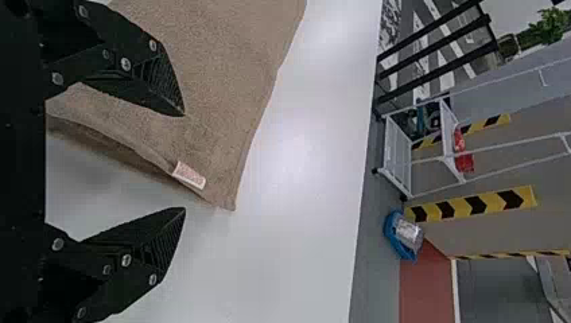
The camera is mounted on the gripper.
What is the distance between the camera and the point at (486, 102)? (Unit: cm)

Close to 220.9 cm.

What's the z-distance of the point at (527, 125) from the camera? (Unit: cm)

Somewhere near 189.4 cm.

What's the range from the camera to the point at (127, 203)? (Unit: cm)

Somewhere near 22.0 cm.

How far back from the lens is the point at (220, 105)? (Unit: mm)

It's roughly 302 mm from the lens.

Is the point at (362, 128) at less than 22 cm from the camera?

Nope.

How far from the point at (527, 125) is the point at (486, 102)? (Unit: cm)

My estimate is 38.3 cm.

